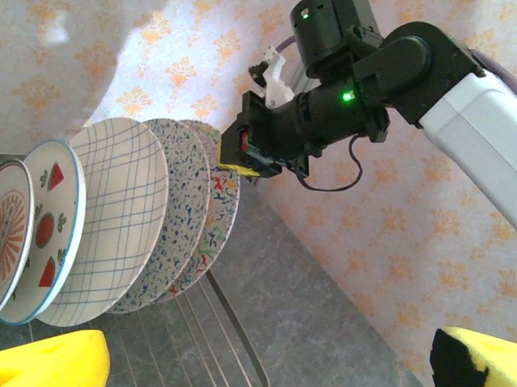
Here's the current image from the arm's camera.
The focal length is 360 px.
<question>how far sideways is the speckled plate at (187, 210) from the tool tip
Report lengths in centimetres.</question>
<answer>9.2 cm to the left</answer>
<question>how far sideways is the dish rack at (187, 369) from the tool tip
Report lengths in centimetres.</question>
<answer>10.5 cm to the left</answer>
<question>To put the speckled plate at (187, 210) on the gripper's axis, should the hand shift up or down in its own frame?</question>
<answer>down</answer>
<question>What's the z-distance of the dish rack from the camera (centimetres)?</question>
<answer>47.2 cm</answer>
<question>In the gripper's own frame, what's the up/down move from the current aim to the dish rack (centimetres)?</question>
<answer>31.8 cm down</answer>
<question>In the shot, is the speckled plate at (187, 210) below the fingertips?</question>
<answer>no</answer>
